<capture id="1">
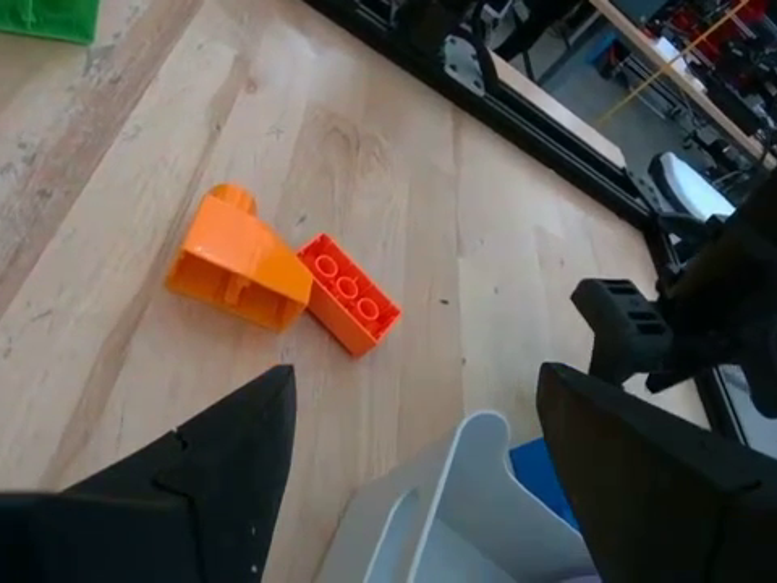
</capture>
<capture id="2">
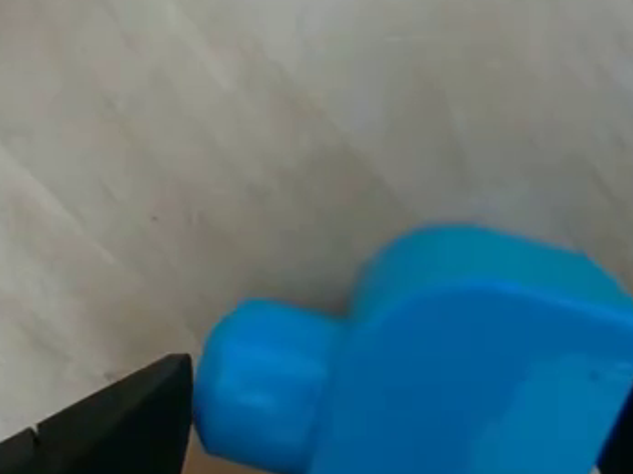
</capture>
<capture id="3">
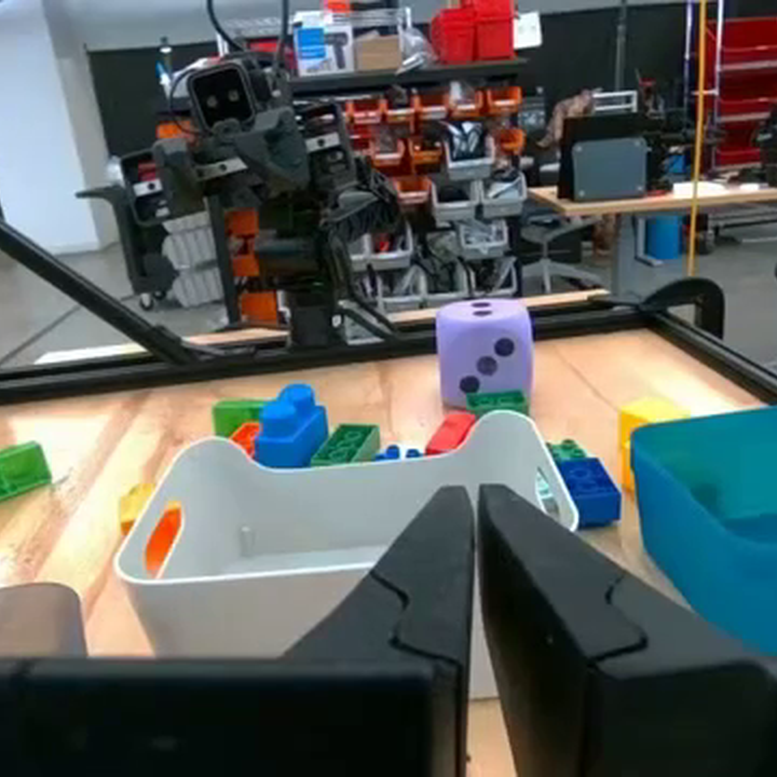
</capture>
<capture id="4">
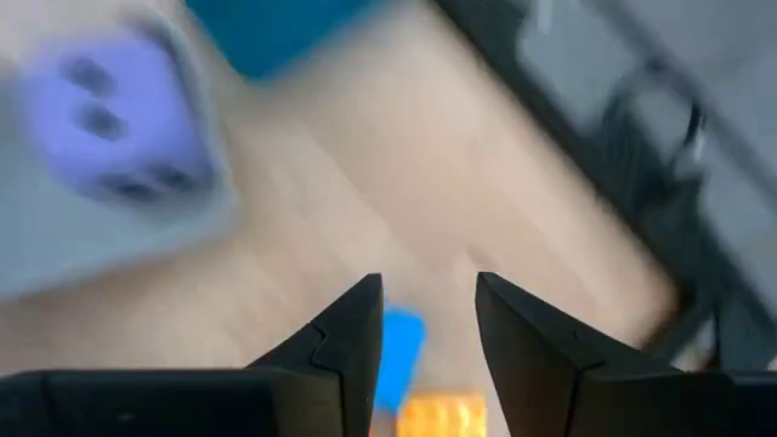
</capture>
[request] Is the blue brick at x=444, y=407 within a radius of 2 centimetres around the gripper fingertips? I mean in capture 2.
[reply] Nope
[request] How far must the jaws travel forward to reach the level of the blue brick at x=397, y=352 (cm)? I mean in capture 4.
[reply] 12.1 centimetres
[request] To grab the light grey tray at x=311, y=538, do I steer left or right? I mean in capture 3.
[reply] Left
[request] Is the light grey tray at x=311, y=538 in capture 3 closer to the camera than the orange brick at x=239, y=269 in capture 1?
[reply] Nope
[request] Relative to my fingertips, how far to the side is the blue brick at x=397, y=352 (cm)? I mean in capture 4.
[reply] Left by 0.6 centimetres
